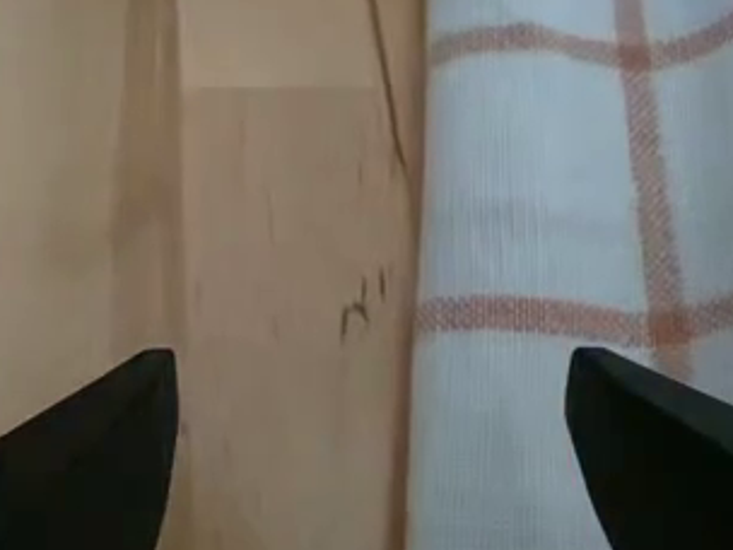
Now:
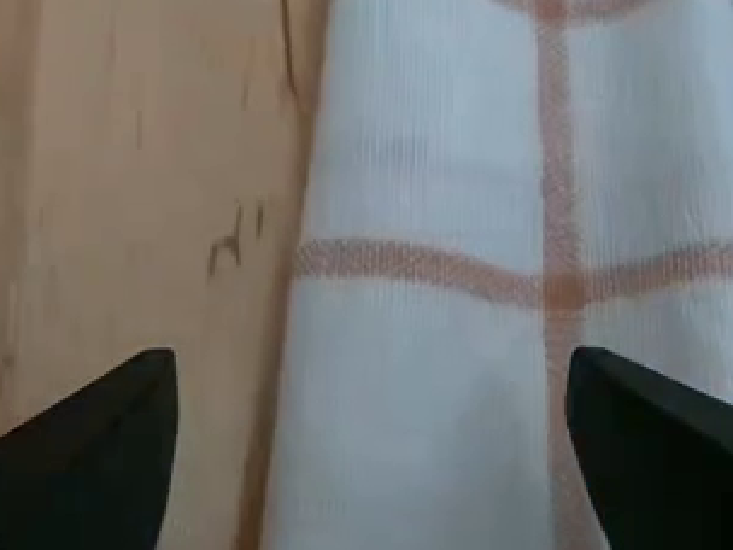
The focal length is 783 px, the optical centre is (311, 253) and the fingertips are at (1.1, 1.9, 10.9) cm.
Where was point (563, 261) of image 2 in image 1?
[665, 297]
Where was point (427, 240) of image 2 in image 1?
[532, 290]
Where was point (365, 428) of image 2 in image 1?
[489, 469]
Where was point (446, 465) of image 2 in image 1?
[564, 498]
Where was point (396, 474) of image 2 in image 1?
[522, 509]
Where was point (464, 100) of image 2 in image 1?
[558, 154]
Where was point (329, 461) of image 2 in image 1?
[451, 498]
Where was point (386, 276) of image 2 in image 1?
[497, 327]
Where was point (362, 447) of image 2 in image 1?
[489, 487]
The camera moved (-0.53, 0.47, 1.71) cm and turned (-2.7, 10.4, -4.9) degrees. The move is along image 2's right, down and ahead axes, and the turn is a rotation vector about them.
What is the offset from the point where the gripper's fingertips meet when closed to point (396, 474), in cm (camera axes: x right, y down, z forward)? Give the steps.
In image 1: (522, 509)
Lens distortion: small
Corrected for the turn = (522, 509) rotated by (2.7, -10.4, 4.9) degrees = (354, 472)
Disparity in x = 354 - 396 = -42 px
Pixels from centre = 354 - 311 = 43 px
Depth = (focal length × move right - pixels from centre × move ahead) / disparity = (783 × (-0.53) - 43 × 1.71) / (-42) = (-414.99 - 73.53) / (-42) = -488.52 / (-42) = 11.6 cm
Right of the camera = (x - centre x) × depth / focal length = (396 - 311) × 11.6 / 783 = 1.3 cm
Down from the camera = (y - centre y) × depth / focal length = (474 - 253) × 11.6 / 783 = 3.3 cm
From the fingertips = (right, down, depth) - fingertips = (1.3, 3.3, 11.6) - (1.1, 1.9, 10.9) = (0.2, 1.4, 0.7) cm
Between the fingers? maybe
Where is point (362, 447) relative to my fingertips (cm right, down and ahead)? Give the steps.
In image 1: (489, 487)
Lens distortion: small
Corrected for the turn = (489, 487) rotated by (2.7, -10.4, 4.9) degrees = (325, 451)
Disparity in x = 325 - 362 = -37 px
Pixels from centre = 325 - 311 = 14 px
Depth = (focal length × move right - pixels from centre × move ahead) / disparity = (783 × (-0.53) - 14 × 1.71) / (-37) = (-414.99 - 23.94) / (-37) = -438.93 / (-37) = 11.9 cm
Right of the camera = (x - centre x) × depth / focal length = (362 - 311) × 11.9 / 783 = 0.8 cm
Down from the camera = (y - centre y) × depth / focal length = (447 - 253) × 11.9 / 783 = 2.9 cm
From the fingertips = (right, down, depth) - fingertips = (0.8, 2.9, 11.9) - (1.1, 1.9, 10.9) = (-0.3, 1.0, 1.0) cm
Between the fingers? maybe
